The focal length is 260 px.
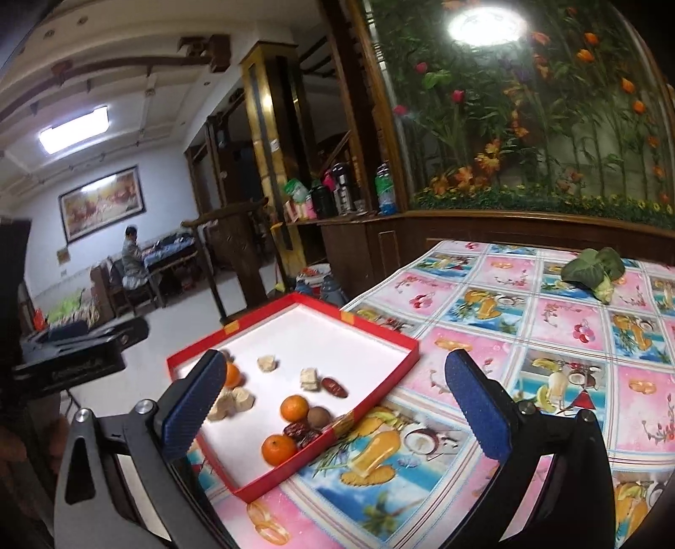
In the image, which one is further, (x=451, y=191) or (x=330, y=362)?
(x=451, y=191)

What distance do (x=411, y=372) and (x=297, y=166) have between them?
2.140 meters

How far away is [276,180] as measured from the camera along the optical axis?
2128mm

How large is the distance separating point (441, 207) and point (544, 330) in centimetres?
121.0

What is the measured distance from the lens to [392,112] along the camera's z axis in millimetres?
1300

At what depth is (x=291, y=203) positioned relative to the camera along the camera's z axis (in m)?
2.056

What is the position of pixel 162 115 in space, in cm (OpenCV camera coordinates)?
(-269.1, -255.2, 278.4)

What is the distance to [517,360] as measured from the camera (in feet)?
0.800

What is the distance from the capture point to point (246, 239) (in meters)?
1.192

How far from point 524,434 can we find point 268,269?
3.412 metres

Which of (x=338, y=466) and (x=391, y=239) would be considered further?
(x=391, y=239)

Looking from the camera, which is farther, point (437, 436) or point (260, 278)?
point (260, 278)

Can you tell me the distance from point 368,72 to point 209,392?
1.738 metres

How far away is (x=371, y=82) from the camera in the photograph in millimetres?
1234

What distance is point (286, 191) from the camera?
1974 millimetres

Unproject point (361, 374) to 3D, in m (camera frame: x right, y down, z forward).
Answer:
(0.031, 0.113, 0.289)

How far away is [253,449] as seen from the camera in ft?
0.671

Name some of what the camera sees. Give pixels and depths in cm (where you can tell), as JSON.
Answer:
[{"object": "green leafy vegetable", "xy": [595, 268]}, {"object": "wood-panelled wall", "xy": [506, 228], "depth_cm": 104.6}, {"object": "red-rimmed white tray", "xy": [405, 342], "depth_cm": 30.5}, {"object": "pink fruit-print cloth", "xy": [549, 321], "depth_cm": 28.2}]
